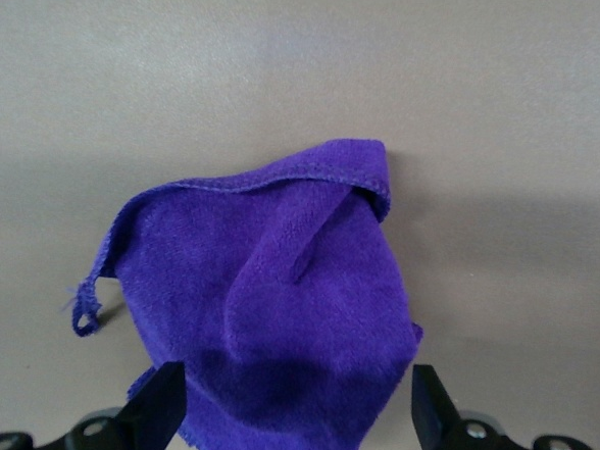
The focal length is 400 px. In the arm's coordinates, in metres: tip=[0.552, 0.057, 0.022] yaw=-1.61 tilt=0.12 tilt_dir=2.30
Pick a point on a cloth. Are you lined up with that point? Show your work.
Cloth: pixel (259, 278)
Spot straight below the gripper: (302, 372)
Offset right in the image: about -0.014 m
Offset up in the image: about 0.043 m
Image right, in the arm's axes = (cos(yaw), sin(yaw)) = (cos(-1.61), sin(-1.61)) = (-0.039, -0.999)
Image up, in the arm's axes = (-sin(yaw), cos(yaw)) = (0.999, -0.039)
Move = offset right * image right + offset up * image up = -0.014 * (-0.039, -0.999) + 0.043 * (0.999, -0.039) = (0.044, 0.012) m
New position = tip + move = (0.552, 0.057) + (0.044, 0.012) = (0.596, 0.069) m
Distance to move = sqrt(0.044^2 + 0.012^2) = 0.046 m
Lined up (within 0.02 m)? 0.046 >= 0.02, so no
